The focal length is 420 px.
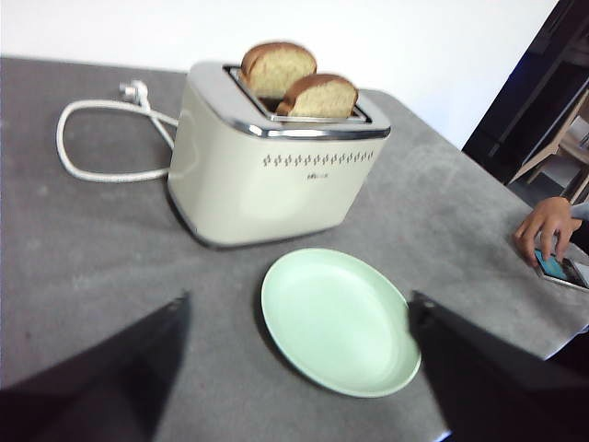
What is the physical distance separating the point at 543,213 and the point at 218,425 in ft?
2.320

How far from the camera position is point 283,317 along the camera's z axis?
0.465 meters

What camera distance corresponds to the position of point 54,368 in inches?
3.39

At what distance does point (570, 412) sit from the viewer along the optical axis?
66 millimetres

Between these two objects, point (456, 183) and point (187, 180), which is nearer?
point (187, 180)

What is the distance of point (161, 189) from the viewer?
57.1 centimetres

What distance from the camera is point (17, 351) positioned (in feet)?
1.168

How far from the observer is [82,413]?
7.6cm

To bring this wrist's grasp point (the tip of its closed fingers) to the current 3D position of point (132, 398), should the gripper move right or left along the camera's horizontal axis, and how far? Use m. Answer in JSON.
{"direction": "left", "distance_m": 0.037}

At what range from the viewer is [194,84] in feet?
1.473

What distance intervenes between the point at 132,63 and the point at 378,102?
2.119ft

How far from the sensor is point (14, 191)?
1.580 ft

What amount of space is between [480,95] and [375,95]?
64.8 cm

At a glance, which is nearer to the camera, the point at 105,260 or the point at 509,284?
the point at 105,260

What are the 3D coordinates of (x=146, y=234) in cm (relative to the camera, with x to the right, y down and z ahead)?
(-18.5, 1.6, 50.2)

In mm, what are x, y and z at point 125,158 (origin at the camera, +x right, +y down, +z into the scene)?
(-249, -89, 595)

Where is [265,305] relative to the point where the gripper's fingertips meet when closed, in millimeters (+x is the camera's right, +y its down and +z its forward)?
(-39, 64, 318)

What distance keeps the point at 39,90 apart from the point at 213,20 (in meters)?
0.354

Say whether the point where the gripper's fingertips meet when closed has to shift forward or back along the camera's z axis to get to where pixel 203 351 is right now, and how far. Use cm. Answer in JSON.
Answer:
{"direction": "forward", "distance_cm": 28.0}

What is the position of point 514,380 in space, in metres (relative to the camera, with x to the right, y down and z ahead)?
(0.041, 0.030, 0.080)

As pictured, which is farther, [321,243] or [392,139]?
[392,139]

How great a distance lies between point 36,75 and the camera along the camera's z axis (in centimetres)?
67.0

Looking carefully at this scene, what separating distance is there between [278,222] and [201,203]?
0.099 m

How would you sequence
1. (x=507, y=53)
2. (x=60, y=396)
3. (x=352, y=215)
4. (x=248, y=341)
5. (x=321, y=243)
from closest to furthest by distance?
1. (x=60, y=396)
2. (x=248, y=341)
3. (x=321, y=243)
4. (x=352, y=215)
5. (x=507, y=53)

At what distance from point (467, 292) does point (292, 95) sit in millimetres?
411

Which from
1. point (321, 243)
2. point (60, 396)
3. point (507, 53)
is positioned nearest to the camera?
point (60, 396)

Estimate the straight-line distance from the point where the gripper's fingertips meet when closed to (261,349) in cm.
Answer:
32.5
